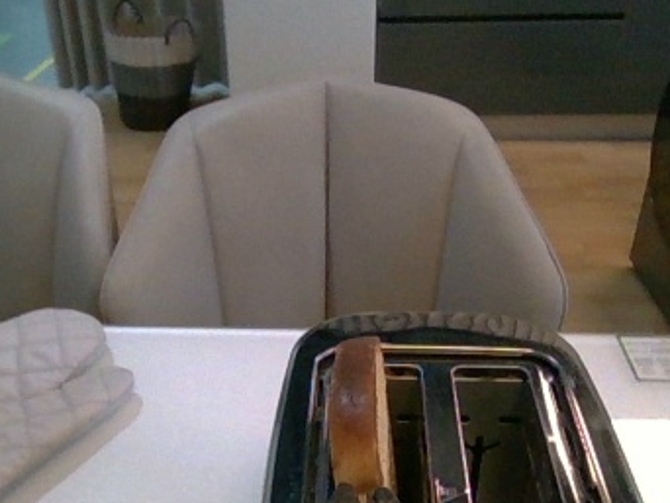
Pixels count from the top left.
Hey, which is nearer the camera, the surface at x=49, y=220 or the surface at x=20, y=329? Answer in a sentence. -> Of the two, the surface at x=49, y=220 and the surface at x=20, y=329, the one nearest the camera is the surface at x=20, y=329.
Distance of the surface at x=418, y=255 relative to the surface at x=49, y=220 in metres? Answer in a sentence. -> The distance of the surface at x=49, y=220 from the surface at x=418, y=255 is about 0.435 meters.
Give me the range from the camera to the surface at x=410, y=427. Answer in metres. Answer in a sentence. -> Measured from the camera, the surface at x=410, y=427 is 0.402 meters away.
How far into the scene is the surface at x=418, y=255, counting from the camera in metres? Answer in a sentence. -> The z-distance from the camera to the surface at x=418, y=255 is 0.903 meters.
Of the two, the surface at x=492, y=492 and the surface at x=398, y=124, which one is farther back? Answer in a sentence. -> Measured from the camera, the farther of the surface at x=492, y=492 and the surface at x=398, y=124 is the surface at x=398, y=124.
Say the depth of the surface at x=465, y=302. Answer in metres. Use a full sentence. -> The distance from the camera to the surface at x=465, y=302 comes out to 0.879 meters.
